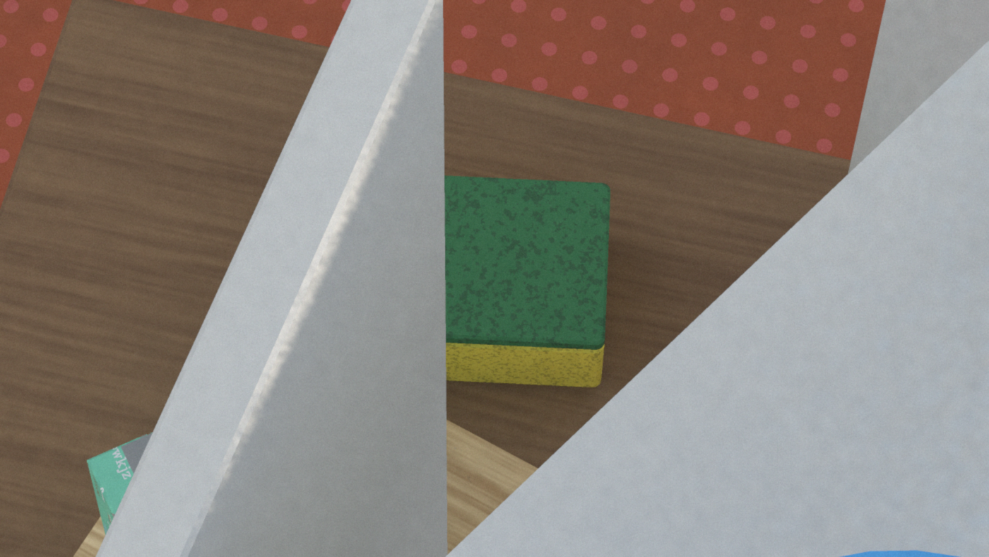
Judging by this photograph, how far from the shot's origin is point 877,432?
0.57 metres

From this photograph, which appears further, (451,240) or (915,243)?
(451,240)

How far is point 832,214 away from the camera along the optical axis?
58.5 centimetres

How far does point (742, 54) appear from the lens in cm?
237.3

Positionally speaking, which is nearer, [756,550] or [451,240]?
[756,550]

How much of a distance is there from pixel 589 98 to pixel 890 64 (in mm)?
1193

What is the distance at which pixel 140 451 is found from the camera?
3.559 feet

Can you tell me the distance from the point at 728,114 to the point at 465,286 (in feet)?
3.80

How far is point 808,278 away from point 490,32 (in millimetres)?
1808

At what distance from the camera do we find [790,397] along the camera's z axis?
57.0 cm

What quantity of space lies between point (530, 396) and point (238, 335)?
0.67 metres

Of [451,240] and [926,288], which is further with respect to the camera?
[451,240]

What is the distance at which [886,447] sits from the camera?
1.859ft

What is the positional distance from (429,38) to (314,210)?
44 mm

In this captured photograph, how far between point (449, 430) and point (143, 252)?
134 mm

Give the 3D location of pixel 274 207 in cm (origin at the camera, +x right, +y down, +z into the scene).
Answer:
(-3.8, -1.2, 58.5)

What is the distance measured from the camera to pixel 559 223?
4.016 ft

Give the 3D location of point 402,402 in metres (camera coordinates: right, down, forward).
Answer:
(-0.019, 0.026, 0.711)

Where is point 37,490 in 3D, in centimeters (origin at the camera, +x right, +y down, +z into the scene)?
(-16.3, 7.6, 122.0)

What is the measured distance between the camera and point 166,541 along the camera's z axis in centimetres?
55.8

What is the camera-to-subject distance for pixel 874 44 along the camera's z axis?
2.38 meters
